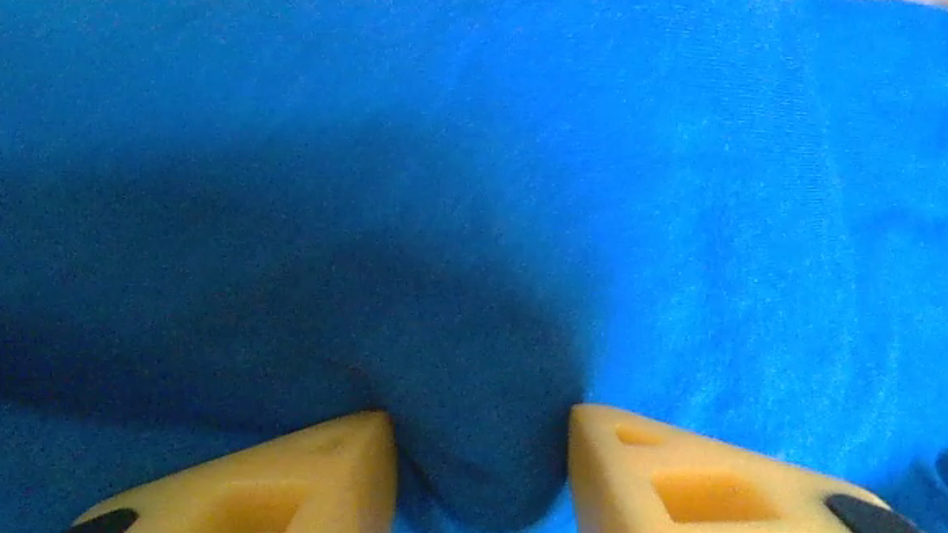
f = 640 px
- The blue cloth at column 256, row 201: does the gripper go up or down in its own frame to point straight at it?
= up
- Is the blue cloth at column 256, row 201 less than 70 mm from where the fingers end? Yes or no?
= yes
